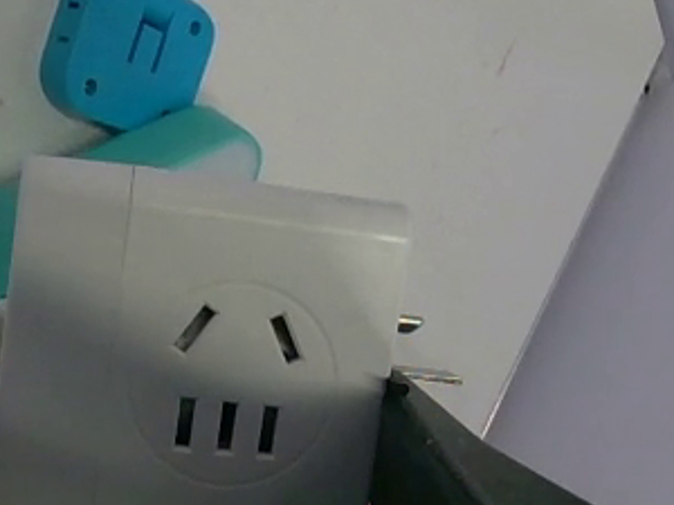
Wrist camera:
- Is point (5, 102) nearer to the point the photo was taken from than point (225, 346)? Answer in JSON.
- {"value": false}
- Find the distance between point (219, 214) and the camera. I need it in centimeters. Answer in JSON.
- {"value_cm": 12.7}
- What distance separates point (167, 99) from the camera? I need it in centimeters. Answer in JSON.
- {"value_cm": 33.8}
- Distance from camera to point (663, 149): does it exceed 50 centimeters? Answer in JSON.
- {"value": true}
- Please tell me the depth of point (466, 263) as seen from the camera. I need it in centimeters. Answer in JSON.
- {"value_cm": 63.2}
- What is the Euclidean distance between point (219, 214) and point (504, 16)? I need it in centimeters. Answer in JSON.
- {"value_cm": 47.8}
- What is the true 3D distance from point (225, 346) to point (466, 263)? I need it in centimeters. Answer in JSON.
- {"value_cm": 51.3}
